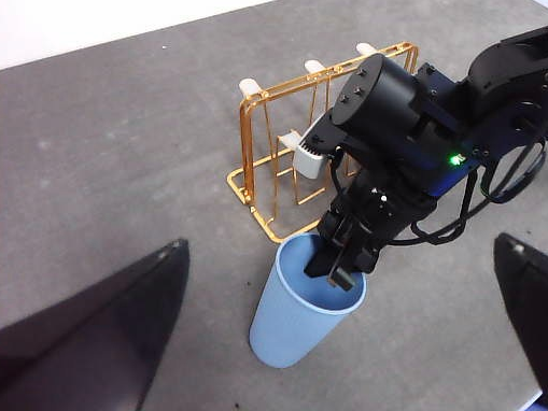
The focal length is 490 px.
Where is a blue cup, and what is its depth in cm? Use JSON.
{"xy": [303, 308], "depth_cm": 37.4}
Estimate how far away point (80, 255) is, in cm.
53.7
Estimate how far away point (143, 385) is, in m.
0.107
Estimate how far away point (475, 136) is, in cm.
34.0
